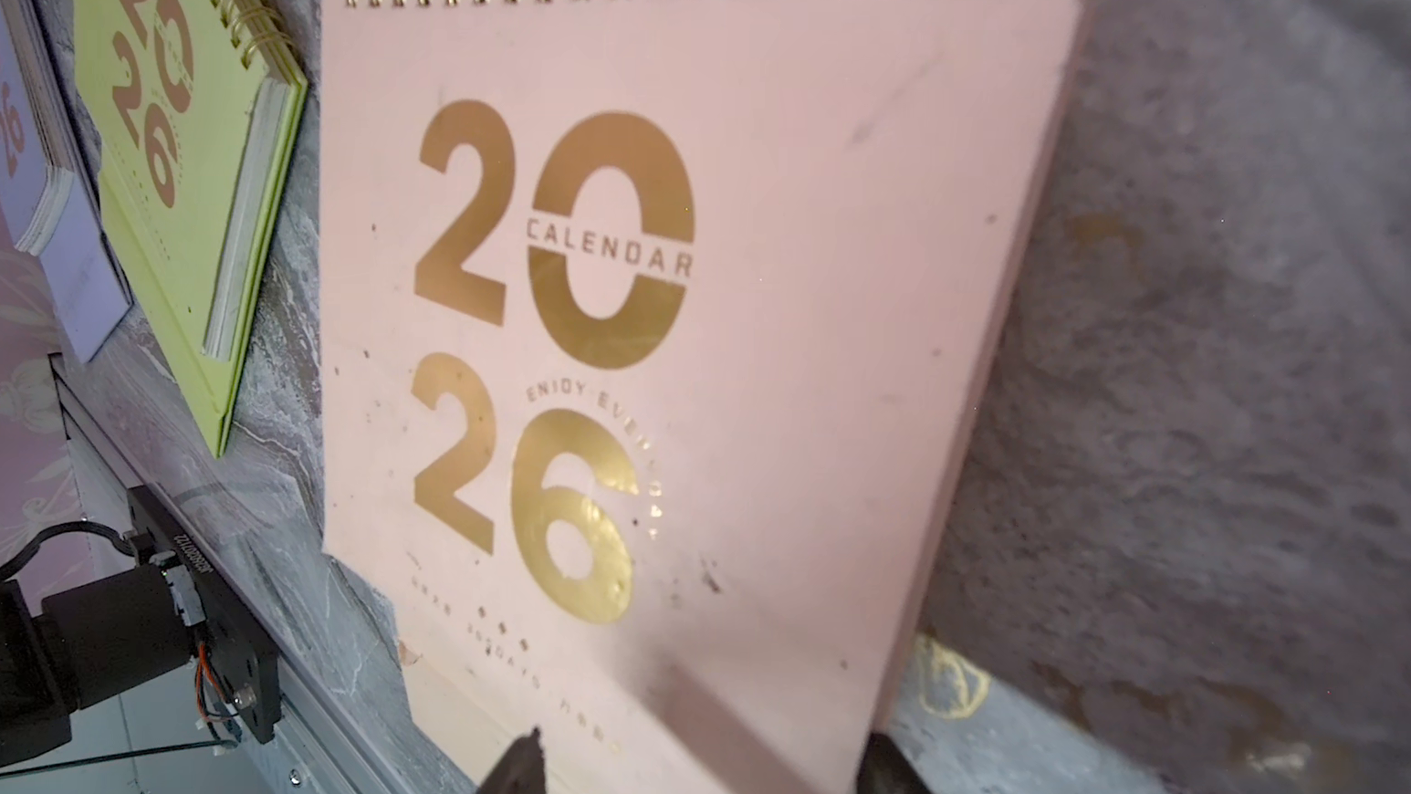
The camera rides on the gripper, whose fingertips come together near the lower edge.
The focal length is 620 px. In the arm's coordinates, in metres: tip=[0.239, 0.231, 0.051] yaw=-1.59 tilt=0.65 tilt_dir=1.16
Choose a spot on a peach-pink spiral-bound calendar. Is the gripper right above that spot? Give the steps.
Peach-pink spiral-bound calendar: at (687, 137)
Going straight down, the gripper lands at: (723, 739)
Error right in the image ≈ -0.009 m
Error up in the image ≈ 0.088 m
Image right, in the arm's axes = (cos(yaw), sin(yaw)) = (cos(-1.59), sin(-1.59)) = (-0.019, -1.000)
Image up, in the arm's axes = (-sin(yaw), cos(yaw)) = (1.000, -0.019)
Move = error right × image right + error up × image up = -0.009 × (-0.019, -1.000) + 0.088 × (1.000, -0.019) = (0.088, 0.007) m
Goal = tip + move = (0.239, 0.231) + (0.088, 0.007) = (0.327, 0.238) m
Distance to move = √(0.088² + 0.007²) = 0.088 m
Lined up (within 0.02 m)? 0.088 ≥ 0.02, so no
